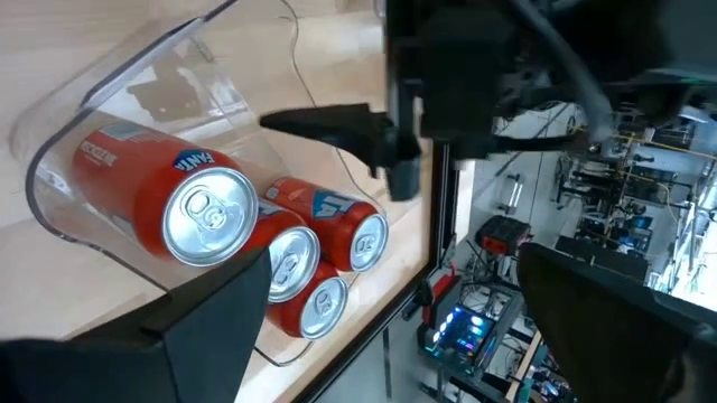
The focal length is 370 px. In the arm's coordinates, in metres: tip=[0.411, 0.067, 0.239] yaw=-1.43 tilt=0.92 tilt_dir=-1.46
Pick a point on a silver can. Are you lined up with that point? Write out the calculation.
Silver can: at (213, 205)
Going straight down, the gripper lands at: (154, 172)
Error right in the picture ≈ 0.019 m
Error up in the picture ≈ -0.020 m
Picture right, in the arm's axes = (cos(yaw), sin(yaw)) = (cos(-1.43), sin(-1.43)) = (0.140, -0.990)
Picture up, in the arm's axes = (-sin(yaw), cos(yaw)) = (0.990, 0.140)
Move = error right · picture right + error up · picture up = 0.019 · (0.140, -0.990) + (-0.020) · (0.990, 0.140) = (-0.017, -0.022) m
Target = tip + move = (0.411, 0.067) + (-0.017, -0.022) = (0.394, 0.045) m
Length of the move = √((-0.017)² + (-0.022)²) = 0.028 m
Lined up (within 0.02 m)? 0.028 ≥ 0.02, so no
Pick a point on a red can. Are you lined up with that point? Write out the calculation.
Red can: at (307, 315)
Going straight down, the gripper lands at: (154, 172)
Error right in the picture ≈ 0.082 m
Error up in the picture ≈ -0.134 m
Picture right, in the arm's axes = (cos(yaw), sin(yaw)) = (cos(-1.43), sin(-1.43)) = (0.140, -0.990)
Picture up, in the arm's axes = (-sin(yaw), cos(yaw)) = (0.990, 0.140)
Move = error right · picture right + error up · picture up = 0.082 · (0.140, -0.990) + (-0.134) · (0.990, 0.140) = (-0.121, -0.100) m
Target = tip + move = (0.411, 0.067) + (-0.121, -0.100) = (0.290, -0.033) m
Length of the move = √((-0.121)² + (-0.100)²) = 0.157 m
Lined up (within 0.02 m)? 0.157 ≥ 0.02, so no
